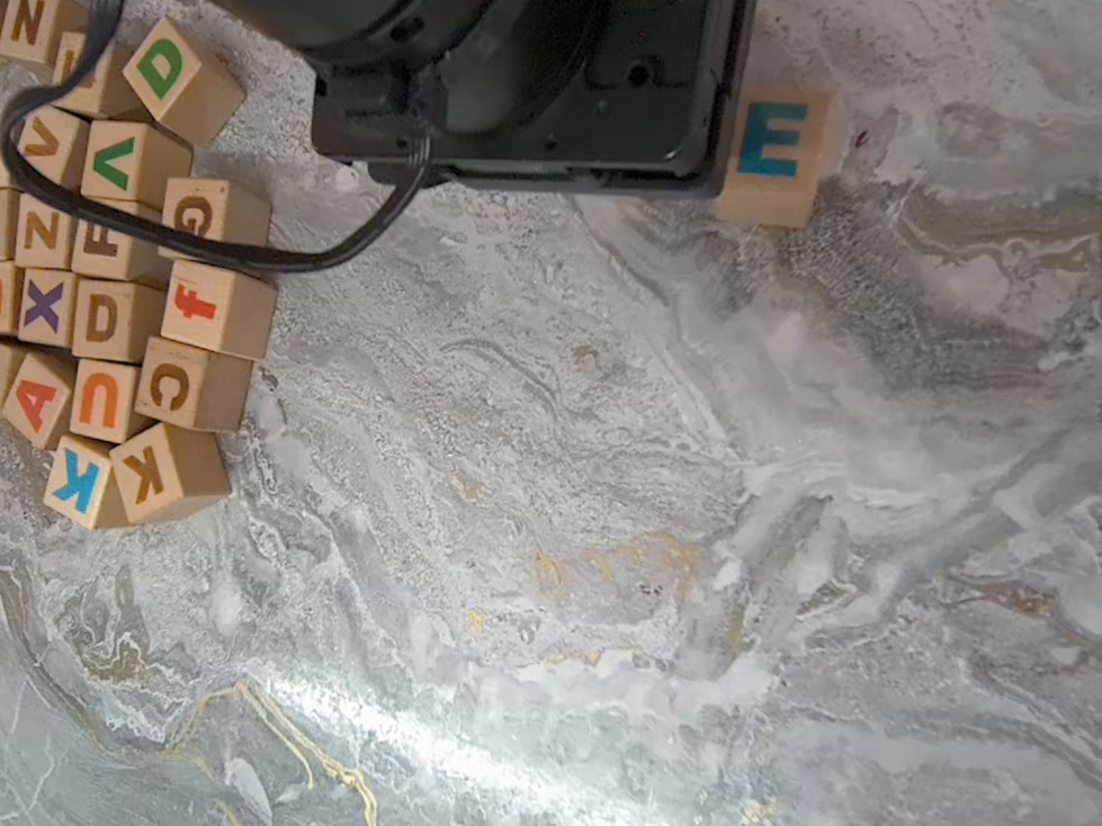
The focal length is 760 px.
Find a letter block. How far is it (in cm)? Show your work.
Location: (190, 91)
Edge pixels: (155, 117), (209, 52)
Apparent size = sqrt((209 - 155)^2 + (117 - 52)^2) = 85 px
Physical size: about 3.2 cm
Distance from the camera = focal length * physical size / apparent size = 760 * 3.2 / 85 = 28.6 cm
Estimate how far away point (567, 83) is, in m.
0.17
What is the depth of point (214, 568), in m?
0.33
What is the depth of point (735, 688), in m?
0.25
